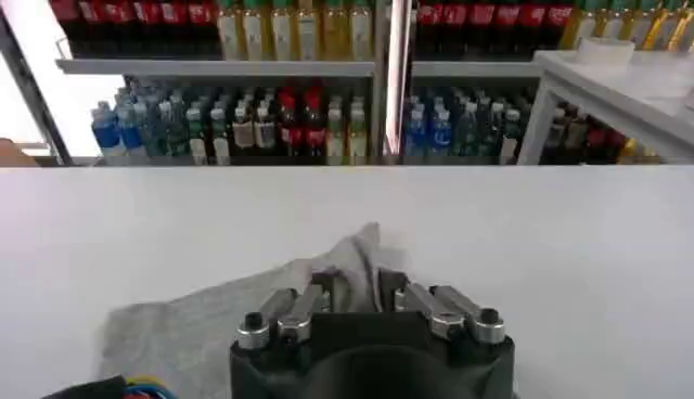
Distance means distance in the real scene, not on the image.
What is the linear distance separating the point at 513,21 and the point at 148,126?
42.19 inches

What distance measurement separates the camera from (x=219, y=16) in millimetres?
945

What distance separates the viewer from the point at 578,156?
1.117 m

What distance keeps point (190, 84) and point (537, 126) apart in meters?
0.994

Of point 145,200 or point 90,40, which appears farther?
point 90,40

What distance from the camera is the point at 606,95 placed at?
0.634 meters

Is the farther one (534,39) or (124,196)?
(534,39)

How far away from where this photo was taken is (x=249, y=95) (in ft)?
3.494

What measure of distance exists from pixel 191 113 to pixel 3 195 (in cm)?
79.1

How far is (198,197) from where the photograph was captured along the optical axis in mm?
318

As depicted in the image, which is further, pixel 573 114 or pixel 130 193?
pixel 573 114

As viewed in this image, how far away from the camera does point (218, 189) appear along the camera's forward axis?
0.330m

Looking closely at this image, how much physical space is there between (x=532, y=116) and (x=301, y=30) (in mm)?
648

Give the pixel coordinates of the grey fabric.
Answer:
(337, 266)

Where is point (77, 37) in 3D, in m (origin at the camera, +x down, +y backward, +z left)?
(-0.470, -0.989, 0.762)

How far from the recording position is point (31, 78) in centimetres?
95.1

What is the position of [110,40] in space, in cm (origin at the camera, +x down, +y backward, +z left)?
(-46.5, -99.8, 67.8)

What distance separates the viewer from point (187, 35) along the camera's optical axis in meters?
0.986
